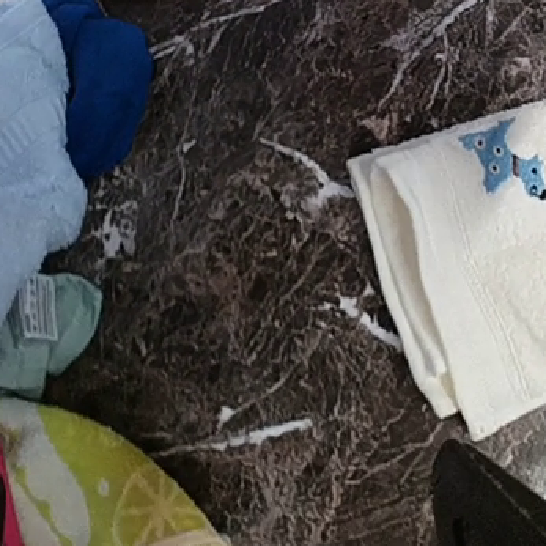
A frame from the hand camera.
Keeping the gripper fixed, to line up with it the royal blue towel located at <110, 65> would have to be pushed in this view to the right.
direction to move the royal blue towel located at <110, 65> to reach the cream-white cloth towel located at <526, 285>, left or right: right
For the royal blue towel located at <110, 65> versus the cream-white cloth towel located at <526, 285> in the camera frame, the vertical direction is up.
